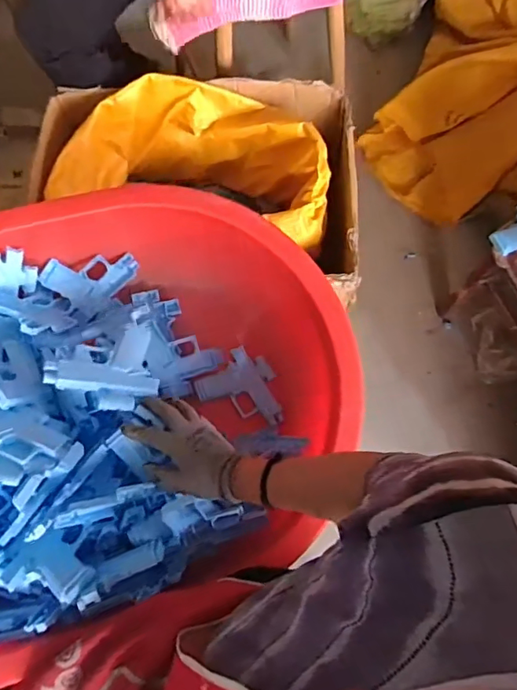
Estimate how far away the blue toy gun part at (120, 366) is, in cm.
68.0
